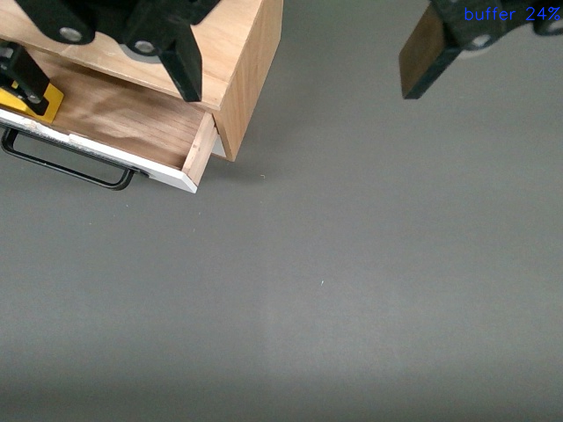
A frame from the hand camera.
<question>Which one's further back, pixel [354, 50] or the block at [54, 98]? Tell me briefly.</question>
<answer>For pixel [354, 50] versus the block at [54, 98], the deeper object is pixel [354, 50].</answer>
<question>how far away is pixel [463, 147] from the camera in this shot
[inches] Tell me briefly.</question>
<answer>The estimated depth of pixel [463, 147] from the camera is 24.1 inches.</answer>
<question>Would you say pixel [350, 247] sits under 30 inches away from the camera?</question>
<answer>yes</answer>
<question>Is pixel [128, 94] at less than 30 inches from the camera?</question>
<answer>yes</answer>
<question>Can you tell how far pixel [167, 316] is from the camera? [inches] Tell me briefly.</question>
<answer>Along the camera's viewing axis, pixel [167, 316] is 21.2 inches out.</answer>
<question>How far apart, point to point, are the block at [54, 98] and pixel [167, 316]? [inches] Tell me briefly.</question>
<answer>The straight-line distance between the block at [54, 98] and pixel [167, 316] is 14.0 inches.</answer>
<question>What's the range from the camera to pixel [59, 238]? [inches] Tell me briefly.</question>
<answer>Along the camera's viewing axis, pixel [59, 238] is 21.8 inches out.</answer>
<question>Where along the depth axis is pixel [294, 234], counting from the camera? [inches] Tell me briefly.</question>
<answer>The depth of pixel [294, 234] is 22.5 inches.</answer>
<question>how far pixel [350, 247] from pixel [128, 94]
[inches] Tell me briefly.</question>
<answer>A string stretched from pixel [350, 247] to pixel [128, 94] would measure 16.1 inches.</answer>
